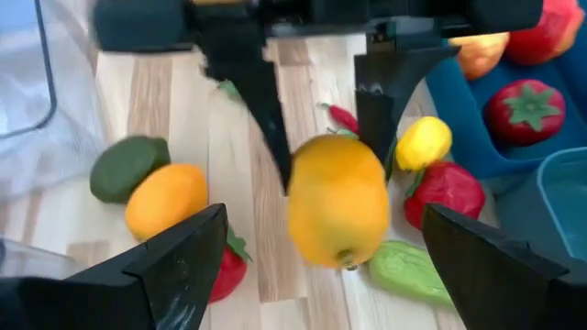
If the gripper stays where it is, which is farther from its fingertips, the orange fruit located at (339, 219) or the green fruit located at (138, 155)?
green fruit
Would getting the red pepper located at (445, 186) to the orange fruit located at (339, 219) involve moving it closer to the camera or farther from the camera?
closer
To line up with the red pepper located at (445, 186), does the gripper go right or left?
right
